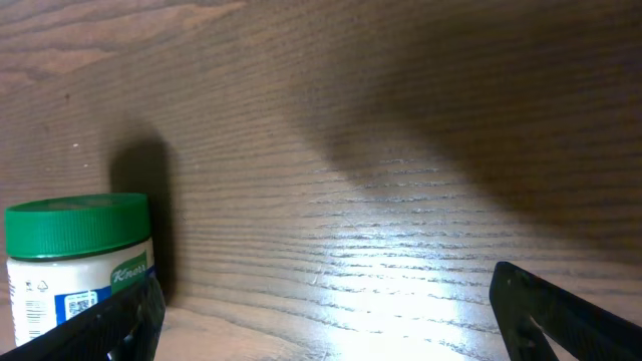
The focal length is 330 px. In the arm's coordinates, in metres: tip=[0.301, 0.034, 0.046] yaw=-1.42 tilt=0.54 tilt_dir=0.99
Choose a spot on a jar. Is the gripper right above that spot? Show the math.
Jar: at (78, 240)
Spot straight below the gripper: (372, 246)
Error right in the picture ≈ -0.136 m
Error up in the picture ≈ -0.002 m
Picture right, in the arm's axes = (cos(yaw), sin(yaw)) = (cos(-1.42), sin(-1.42)) = (0.150, -0.989)
Picture up, in the arm's axes = (-sin(yaw), cos(yaw)) = (0.989, 0.150)
Move = error right × picture right + error up × picture up = -0.136 × (0.150, -0.989) + (-0.002) × (0.989, 0.150) = (-0.022, 0.134) m
New position = tip + move = (0.301, 0.034) + (-0.022, 0.134) = (0.279, 0.168) m
Length of the move = √((-0.022)² + 0.134²) = 0.136 m
Lined up (within 0.02 m)? 0.136 ≥ 0.02, so no
